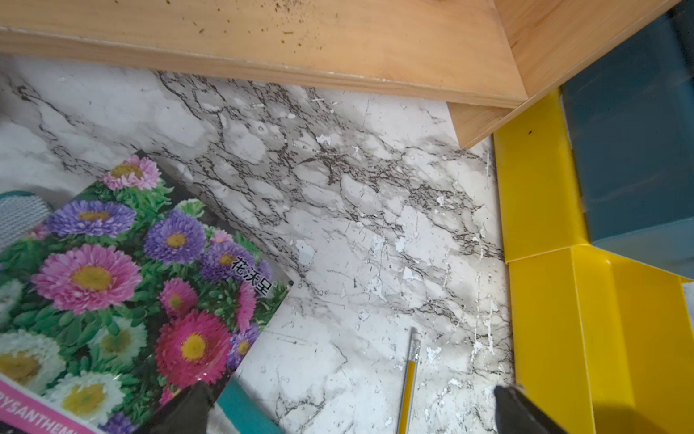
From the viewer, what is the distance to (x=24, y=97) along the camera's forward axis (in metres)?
0.17

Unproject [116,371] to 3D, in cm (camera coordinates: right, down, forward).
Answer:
(-10.3, 6.5, 13.2)

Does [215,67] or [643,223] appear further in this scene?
[643,223]

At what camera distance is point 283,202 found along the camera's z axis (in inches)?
8.36

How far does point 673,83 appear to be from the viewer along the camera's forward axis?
0.652 ft

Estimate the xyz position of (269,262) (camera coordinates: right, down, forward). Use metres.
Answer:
(-0.048, 0.027, 0.184)

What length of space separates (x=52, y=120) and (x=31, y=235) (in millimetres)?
71

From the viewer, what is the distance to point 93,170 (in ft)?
0.56

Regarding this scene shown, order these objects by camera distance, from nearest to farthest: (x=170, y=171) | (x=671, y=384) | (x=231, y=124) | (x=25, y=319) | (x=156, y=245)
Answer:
(x=25, y=319)
(x=156, y=245)
(x=170, y=171)
(x=231, y=124)
(x=671, y=384)

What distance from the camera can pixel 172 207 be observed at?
0.17 metres

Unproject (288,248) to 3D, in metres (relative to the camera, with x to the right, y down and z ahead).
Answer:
(-0.039, 0.021, 0.204)

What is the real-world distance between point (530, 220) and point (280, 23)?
0.25 m

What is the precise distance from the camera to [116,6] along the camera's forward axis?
128mm

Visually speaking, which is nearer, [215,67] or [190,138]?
[215,67]

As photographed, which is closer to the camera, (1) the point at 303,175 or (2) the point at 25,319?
(2) the point at 25,319

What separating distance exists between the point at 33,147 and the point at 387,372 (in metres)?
0.24

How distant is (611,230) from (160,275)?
11.49 inches

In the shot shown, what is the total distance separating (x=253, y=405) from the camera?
15.9cm

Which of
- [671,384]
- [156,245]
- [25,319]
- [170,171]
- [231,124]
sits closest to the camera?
[25,319]

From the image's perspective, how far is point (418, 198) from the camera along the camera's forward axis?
10.53 inches

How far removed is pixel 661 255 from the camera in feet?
0.76

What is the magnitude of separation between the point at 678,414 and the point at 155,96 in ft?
1.66

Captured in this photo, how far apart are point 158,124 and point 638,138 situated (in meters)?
0.32
